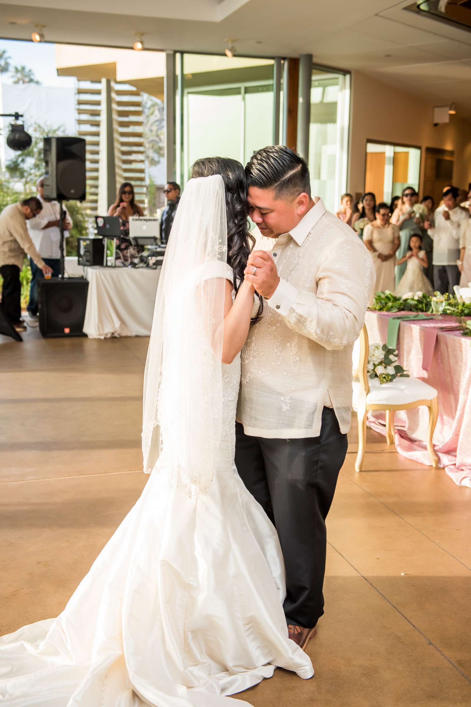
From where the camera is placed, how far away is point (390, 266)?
8961mm

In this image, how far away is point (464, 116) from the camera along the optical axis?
13656 millimetres

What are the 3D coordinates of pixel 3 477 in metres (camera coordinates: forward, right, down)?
(3.48, -1.25, 0.66)

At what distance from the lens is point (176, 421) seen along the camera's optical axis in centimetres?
185

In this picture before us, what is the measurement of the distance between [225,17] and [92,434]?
20.5 feet

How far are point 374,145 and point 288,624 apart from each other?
10.6m

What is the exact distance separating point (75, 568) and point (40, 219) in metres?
6.69

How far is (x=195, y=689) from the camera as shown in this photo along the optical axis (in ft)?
5.70

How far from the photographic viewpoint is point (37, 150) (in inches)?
378

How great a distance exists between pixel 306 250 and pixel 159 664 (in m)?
1.22

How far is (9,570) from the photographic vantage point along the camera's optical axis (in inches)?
99.7

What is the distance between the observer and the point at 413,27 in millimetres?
8188

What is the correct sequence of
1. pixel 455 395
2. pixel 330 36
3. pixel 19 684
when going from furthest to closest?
pixel 330 36, pixel 455 395, pixel 19 684

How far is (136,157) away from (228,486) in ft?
29.5

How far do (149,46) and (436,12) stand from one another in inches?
163

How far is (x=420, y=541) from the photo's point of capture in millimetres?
2822

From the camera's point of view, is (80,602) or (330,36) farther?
(330,36)

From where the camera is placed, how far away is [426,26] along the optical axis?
8.12 metres

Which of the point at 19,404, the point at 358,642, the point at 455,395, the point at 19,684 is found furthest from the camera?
the point at 19,404

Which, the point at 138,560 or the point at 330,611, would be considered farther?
the point at 330,611

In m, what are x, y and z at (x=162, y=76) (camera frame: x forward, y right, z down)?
(9.85, -1.10, -4.20)

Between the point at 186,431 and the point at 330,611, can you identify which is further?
the point at 330,611

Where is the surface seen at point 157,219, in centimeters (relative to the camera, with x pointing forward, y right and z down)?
(791, -95, -163)
